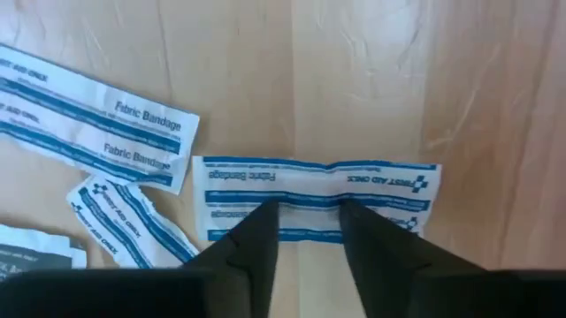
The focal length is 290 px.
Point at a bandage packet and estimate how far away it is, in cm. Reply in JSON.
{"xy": [316, 199], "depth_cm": 9.3}
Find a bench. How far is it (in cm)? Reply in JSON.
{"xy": [355, 79], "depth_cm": 8.1}
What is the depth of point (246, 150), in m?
0.090
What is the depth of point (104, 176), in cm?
9.7
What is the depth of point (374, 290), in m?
0.077
